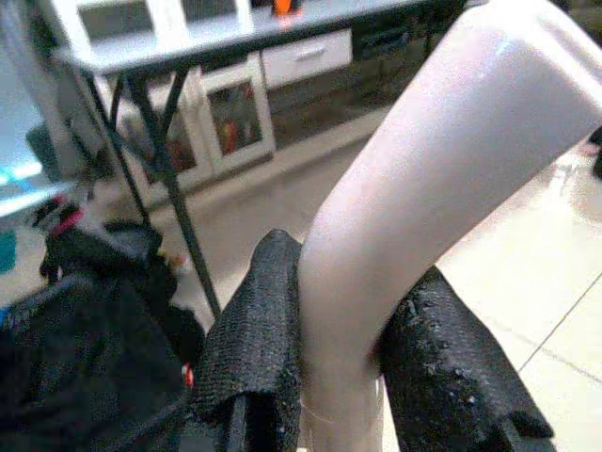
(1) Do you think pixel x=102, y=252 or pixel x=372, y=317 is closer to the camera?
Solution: Pixel x=372, y=317.
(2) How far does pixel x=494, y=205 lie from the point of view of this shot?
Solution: Around 6.1 centimeters.
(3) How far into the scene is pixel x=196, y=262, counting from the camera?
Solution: Around 82.0 centimeters.
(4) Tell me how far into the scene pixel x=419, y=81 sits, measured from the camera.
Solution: Around 6.2 centimeters.
